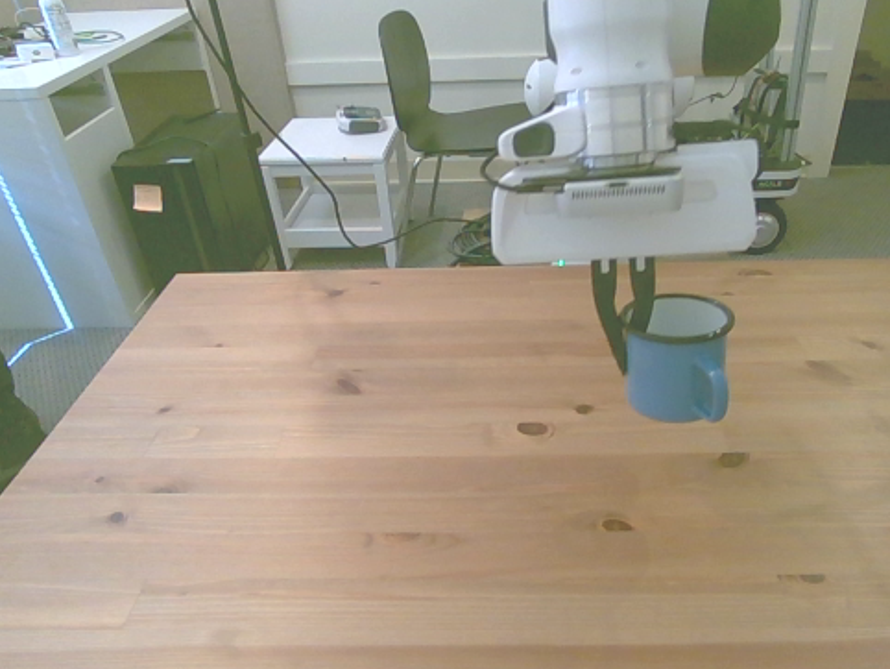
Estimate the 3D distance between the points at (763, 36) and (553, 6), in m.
0.17
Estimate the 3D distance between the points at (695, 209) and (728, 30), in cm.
13.7
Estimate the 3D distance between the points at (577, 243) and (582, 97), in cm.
10.8
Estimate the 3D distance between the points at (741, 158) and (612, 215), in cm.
9.9
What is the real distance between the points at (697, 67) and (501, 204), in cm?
19.2
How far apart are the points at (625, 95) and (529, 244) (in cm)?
13.1
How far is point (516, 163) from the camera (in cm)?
52.7
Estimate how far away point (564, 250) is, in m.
0.55
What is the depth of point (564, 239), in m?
0.55
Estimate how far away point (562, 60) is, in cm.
51.1
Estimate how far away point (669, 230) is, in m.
0.54
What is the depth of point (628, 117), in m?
0.49
